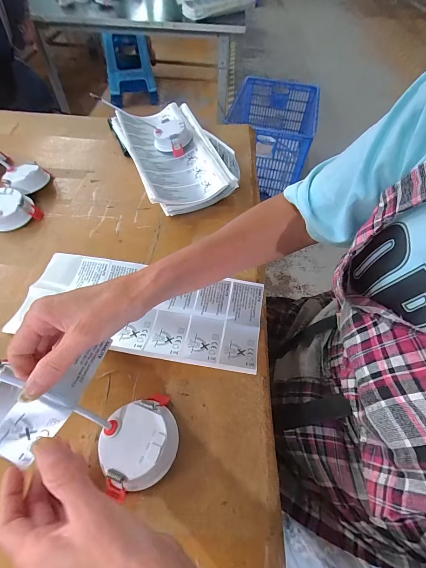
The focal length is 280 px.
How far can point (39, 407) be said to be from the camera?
220 millimetres

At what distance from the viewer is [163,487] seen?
0.248 meters

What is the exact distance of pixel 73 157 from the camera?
554 mm

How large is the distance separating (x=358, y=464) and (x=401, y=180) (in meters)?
0.273

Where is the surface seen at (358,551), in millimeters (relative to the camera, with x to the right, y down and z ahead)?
(145, 266, 278)

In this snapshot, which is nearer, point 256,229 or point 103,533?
point 103,533

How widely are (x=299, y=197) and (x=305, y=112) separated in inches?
81.88

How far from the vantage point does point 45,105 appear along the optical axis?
1231mm

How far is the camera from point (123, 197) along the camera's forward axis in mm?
488

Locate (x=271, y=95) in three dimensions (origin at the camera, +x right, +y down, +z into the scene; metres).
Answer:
(0.414, -1.329, 1.964)

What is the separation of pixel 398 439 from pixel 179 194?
1.336 feet

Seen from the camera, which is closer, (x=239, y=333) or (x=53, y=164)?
(x=239, y=333)

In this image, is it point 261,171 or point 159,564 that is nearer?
point 159,564

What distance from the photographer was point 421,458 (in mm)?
171

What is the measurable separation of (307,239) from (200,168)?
247mm

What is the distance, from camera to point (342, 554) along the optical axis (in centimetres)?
28.4

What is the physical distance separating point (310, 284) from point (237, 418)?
1.197m

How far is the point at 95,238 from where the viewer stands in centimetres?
42.3

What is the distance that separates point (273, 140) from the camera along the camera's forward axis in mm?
1538

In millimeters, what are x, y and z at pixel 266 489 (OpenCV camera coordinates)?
(48, 184, 249)

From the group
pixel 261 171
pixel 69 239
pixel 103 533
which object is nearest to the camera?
pixel 103 533

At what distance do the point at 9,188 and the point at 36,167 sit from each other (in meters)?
0.070

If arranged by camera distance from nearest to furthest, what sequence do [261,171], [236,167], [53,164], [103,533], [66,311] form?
[103,533] < [66,311] < [236,167] < [53,164] < [261,171]
